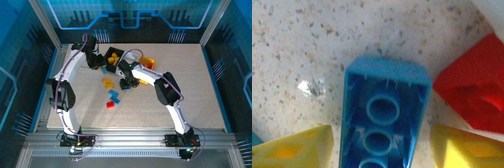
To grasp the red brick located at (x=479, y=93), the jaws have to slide right.
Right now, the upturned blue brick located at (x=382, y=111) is 2.3 cm from the gripper tips.
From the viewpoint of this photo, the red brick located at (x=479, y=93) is 6.7 cm away.
